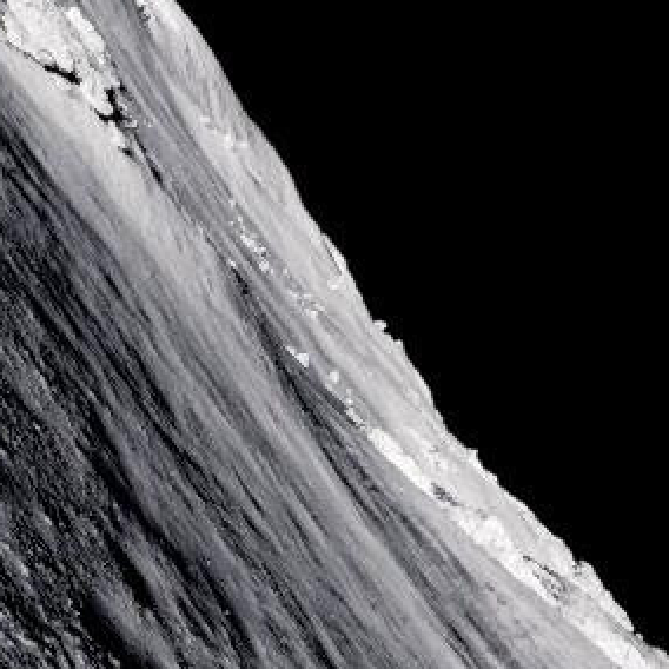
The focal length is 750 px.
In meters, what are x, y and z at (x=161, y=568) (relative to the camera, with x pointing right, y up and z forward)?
(-1.51, -2.07, 6.35)

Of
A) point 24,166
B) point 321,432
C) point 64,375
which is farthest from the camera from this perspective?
point 321,432

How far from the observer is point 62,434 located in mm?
6237

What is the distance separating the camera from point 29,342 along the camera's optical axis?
6932mm

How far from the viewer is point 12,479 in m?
4.88

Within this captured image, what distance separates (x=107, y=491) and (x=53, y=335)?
81.7 inches

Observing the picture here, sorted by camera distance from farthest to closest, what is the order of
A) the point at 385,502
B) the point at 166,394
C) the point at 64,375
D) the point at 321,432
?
the point at 385,502, the point at 321,432, the point at 166,394, the point at 64,375

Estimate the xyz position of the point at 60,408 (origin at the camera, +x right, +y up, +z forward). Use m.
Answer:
(-2.38, -0.69, 6.57)

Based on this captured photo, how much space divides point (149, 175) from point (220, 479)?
13613mm

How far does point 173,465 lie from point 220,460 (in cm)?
239

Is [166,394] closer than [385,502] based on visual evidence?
Yes

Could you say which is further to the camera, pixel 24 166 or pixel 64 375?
pixel 24 166

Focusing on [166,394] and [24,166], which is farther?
[24,166]

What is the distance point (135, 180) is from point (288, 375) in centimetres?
851

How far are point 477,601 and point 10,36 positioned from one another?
22.9 metres

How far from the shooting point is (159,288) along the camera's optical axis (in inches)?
623

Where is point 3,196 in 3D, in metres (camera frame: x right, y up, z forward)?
(-4.22, 1.66, 10.17)

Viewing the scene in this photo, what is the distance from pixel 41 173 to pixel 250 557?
25.4 ft

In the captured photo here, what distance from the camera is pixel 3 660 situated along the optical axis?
3494 mm

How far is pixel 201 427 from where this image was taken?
1149 cm

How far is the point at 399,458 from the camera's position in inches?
1480

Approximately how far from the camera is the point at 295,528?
12797mm

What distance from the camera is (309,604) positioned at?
1033cm
